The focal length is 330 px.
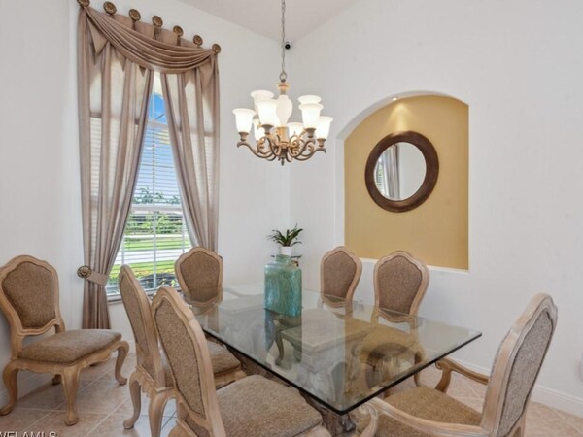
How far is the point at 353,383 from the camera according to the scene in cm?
140

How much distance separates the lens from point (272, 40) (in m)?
4.52

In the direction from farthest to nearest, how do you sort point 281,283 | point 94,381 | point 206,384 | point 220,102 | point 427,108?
point 220,102 > point 427,108 > point 94,381 > point 281,283 > point 206,384

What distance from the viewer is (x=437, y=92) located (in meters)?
3.05

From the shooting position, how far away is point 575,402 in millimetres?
2272

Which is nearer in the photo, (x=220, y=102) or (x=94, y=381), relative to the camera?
(x=94, y=381)

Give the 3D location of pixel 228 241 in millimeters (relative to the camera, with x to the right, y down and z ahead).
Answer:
(-774, 284, 4099)

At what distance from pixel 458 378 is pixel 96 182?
12.1 ft

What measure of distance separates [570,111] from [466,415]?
217 cm

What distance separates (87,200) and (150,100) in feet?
4.09

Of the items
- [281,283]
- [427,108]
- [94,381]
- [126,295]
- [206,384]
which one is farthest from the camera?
[427,108]

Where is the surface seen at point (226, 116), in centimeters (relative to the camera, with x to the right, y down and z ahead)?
(-79, -126, 407)

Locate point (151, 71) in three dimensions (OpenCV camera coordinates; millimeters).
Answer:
(-1436, -1506, 3392)

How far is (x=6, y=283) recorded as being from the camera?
7.76ft

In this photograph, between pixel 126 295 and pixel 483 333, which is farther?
pixel 483 333

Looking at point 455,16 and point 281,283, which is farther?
point 455,16

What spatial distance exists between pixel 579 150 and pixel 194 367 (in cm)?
275

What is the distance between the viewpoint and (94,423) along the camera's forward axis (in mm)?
2166

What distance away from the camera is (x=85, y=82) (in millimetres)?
3005

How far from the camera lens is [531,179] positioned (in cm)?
247

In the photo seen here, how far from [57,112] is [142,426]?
8.50ft

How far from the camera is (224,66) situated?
13.3ft

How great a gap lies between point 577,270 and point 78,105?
4217 mm
